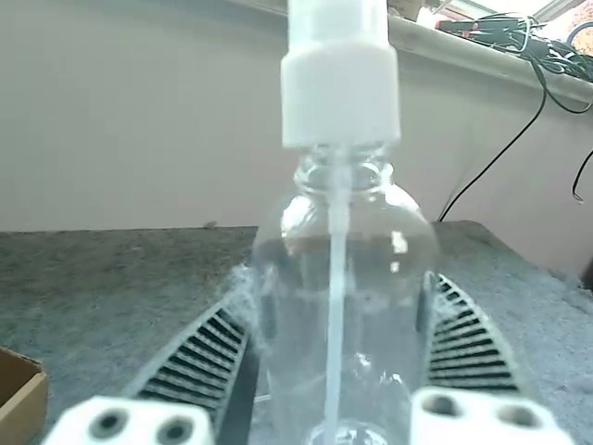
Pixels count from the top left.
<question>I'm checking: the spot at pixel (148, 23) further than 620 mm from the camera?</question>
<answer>nope</answer>
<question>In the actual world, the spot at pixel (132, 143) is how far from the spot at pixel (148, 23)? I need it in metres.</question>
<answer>0.11 m</answer>
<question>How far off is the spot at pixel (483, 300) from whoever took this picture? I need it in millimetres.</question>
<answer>496 mm</answer>
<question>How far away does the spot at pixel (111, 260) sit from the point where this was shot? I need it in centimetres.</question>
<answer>40 cm</answer>
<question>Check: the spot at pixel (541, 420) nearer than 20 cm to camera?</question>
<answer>yep</answer>
